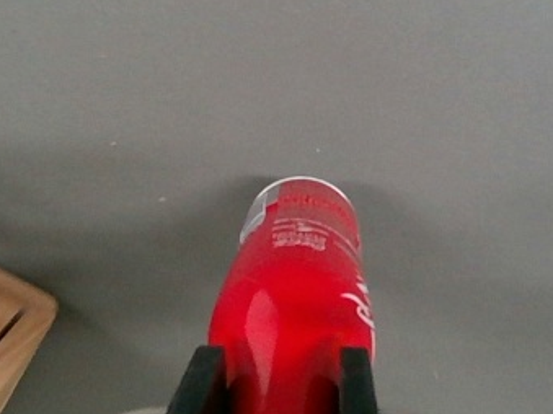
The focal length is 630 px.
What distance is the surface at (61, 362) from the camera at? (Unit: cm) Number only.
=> 37.6
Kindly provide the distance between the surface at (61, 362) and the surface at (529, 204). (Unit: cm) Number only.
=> 28.1
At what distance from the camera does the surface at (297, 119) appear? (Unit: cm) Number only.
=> 32.5
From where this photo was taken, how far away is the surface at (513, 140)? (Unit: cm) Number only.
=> 32.7
